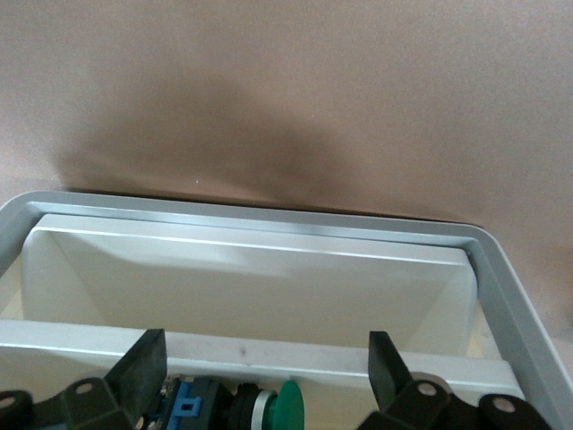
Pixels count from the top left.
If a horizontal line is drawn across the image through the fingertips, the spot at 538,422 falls below it.
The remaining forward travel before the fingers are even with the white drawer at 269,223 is 0.038 metres.
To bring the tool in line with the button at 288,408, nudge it right.
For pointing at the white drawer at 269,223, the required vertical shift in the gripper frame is up.
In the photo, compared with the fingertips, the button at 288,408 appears lower.
